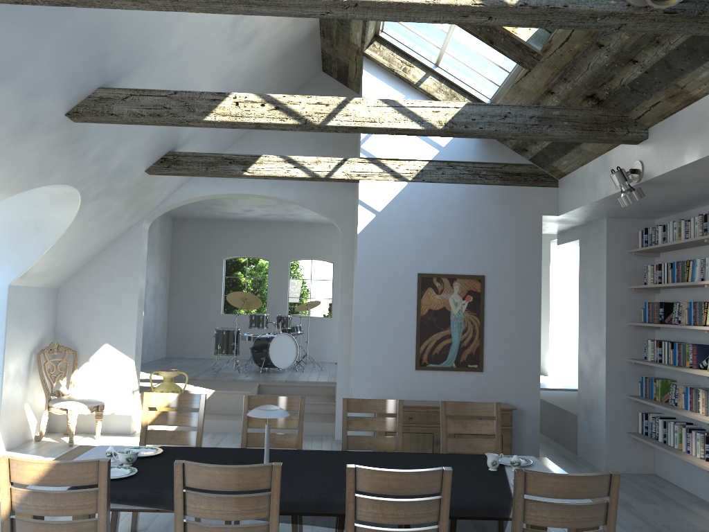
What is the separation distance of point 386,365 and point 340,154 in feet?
9.70

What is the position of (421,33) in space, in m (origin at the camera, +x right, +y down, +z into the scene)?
(0.68, -2.37, 6.27)

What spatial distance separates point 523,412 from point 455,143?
3.02 metres

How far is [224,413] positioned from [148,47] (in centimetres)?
527

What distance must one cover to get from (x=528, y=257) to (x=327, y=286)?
693 cm

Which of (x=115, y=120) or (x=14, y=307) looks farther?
(x=14, y=307)

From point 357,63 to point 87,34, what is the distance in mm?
3614

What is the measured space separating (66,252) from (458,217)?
4.48m

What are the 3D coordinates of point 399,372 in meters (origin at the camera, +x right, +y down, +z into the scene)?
(0.48, 1.15, 6.63)

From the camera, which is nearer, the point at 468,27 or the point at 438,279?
the point at 468,27

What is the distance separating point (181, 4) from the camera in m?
2.90

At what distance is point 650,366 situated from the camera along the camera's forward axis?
671 cm

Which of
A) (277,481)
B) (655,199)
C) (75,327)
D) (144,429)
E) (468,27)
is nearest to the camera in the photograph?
(277,481)

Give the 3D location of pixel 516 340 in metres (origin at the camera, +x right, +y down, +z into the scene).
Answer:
(1.77, 0.81, 6.69)

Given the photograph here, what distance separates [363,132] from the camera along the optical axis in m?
4.95

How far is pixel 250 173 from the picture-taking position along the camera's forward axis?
6739 millimetres

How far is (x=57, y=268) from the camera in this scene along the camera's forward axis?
727 centimetres

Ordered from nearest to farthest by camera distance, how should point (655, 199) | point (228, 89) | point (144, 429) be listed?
point (144, 429) < point (655, 199) < point (228, 89)

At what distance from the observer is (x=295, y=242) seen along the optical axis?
43.1ft

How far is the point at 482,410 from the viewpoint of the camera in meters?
4.69

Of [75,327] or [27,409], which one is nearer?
[27,409]

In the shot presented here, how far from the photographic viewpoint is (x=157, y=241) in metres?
12.0

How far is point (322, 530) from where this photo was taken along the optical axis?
4656mm
